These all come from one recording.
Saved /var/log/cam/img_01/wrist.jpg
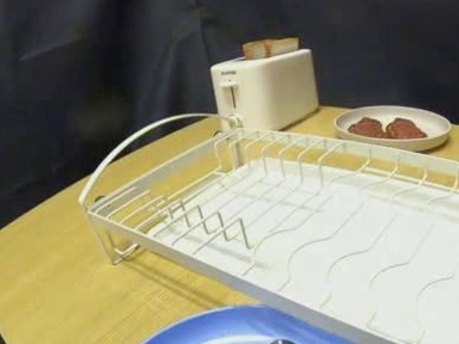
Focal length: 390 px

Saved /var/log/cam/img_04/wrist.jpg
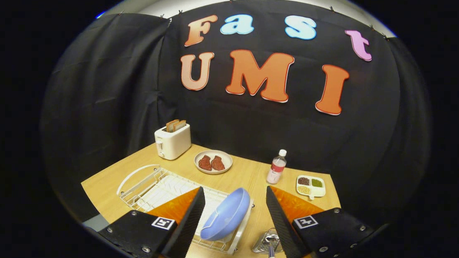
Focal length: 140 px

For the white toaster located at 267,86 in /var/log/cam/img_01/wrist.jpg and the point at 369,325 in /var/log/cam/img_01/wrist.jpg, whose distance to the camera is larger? The white toaster located at 267,86 in /var/log/cam/img_01/wrist.jpg.
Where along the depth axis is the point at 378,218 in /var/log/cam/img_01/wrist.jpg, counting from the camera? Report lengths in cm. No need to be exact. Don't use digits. Thirty-seven centimetres.
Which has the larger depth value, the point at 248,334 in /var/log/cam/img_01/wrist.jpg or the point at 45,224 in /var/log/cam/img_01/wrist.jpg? The point at 45,224 in /var/log/cam/img_01/wrist.jpg.
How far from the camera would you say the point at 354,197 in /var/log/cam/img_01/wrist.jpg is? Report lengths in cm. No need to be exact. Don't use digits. Forty-two centimetres.
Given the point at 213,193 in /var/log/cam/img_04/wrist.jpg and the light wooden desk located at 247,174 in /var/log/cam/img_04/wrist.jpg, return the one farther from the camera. The light wooden desk located at 247,174 in /var/log/cam/img_04/wrist.jpg.
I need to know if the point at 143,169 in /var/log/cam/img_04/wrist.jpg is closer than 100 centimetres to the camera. Yes.
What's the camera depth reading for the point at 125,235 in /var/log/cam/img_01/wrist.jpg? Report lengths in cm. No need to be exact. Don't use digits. Thirty-four centimetres.
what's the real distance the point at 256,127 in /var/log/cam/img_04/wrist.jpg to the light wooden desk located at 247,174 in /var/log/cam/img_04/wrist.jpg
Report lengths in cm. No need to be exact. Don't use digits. Twenty-nine centimetres.
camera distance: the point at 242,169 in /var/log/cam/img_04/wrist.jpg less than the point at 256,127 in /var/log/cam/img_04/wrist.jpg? Yes.
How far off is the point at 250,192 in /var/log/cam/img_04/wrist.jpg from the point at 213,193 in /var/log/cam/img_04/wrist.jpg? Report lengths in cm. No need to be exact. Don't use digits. Fifteen centimetres.
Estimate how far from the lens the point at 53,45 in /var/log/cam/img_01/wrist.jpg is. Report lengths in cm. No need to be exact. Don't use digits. Ninety-one centimetres.
